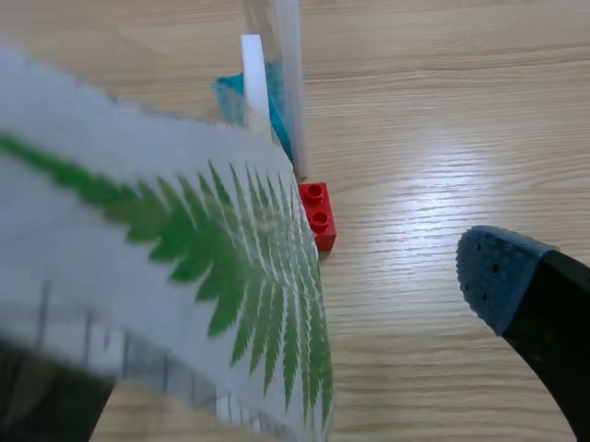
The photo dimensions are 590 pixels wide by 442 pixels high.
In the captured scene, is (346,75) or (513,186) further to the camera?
(346,75)

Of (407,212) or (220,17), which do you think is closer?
(407,212)

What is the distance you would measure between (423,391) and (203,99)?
223 mm

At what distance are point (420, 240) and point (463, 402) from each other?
0.081 m

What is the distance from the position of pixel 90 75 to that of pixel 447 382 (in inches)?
12.13

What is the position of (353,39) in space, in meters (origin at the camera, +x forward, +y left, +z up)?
(0.274, -0.042, 0.145)

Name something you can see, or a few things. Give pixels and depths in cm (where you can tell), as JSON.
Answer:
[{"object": "teal block", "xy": [230, 91]}, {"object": "fern card", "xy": [184, 250]}, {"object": "red block", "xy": [316, 215], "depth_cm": 18.3}]

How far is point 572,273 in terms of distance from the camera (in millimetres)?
75

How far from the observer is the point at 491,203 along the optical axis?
0.676 feet

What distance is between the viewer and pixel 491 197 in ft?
0.682

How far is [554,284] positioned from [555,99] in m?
0.222

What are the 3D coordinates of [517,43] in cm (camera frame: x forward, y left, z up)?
(26.5, -16.2, 13.7)

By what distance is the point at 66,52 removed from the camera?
28.1 cm

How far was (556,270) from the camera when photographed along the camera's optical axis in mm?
77

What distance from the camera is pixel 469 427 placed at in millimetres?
157

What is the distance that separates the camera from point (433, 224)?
202mm

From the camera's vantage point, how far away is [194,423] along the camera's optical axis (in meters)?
0.162

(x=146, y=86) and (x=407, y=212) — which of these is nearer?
(x=407, y=212)
